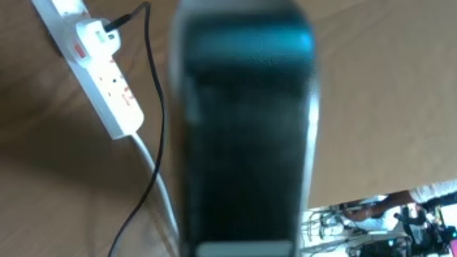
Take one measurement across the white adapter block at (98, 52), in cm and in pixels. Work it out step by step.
Actual size ≈ 6.9 cm
Edges: (72, 68), (119, 40)
Size in the image = √((119 − 72)² + (68 − 40)²) = 55 px
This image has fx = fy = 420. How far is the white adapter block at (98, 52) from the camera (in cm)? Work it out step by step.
Depth = focal length × actual size / size in the image = 420 × 6.9 / 55 = 52.7 cm
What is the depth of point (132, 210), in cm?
57.2
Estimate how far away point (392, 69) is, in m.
0.827
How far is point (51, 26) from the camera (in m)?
0.516
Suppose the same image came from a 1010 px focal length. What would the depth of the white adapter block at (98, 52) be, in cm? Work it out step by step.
Depth = focal length × actual size / size in the image = 1010 × 6.9 / 55 = 126.7 cm
